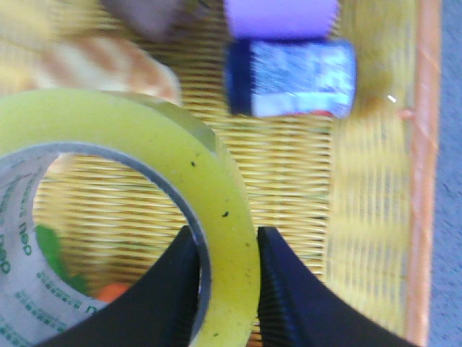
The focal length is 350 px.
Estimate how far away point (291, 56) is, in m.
0.217
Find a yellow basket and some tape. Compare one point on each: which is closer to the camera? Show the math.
Yellow basket: pixel (343, 187), depth ≈ 24.2 cm
Tape: pixel (276, 19), depth ≈ 20.5 cm
Comparison: 20.5 < 24.2
Closer: tape
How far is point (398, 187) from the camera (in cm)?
20.7
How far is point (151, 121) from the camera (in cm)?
8.4
